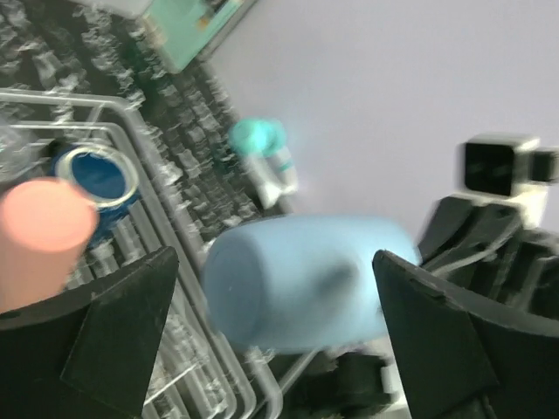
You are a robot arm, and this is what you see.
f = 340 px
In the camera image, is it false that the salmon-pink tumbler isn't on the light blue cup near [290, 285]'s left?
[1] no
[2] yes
2
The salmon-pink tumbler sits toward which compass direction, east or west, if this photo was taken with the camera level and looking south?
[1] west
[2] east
2
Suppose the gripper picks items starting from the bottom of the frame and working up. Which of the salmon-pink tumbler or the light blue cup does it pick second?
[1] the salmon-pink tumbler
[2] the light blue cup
1
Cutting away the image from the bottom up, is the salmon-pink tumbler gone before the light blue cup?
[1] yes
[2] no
2
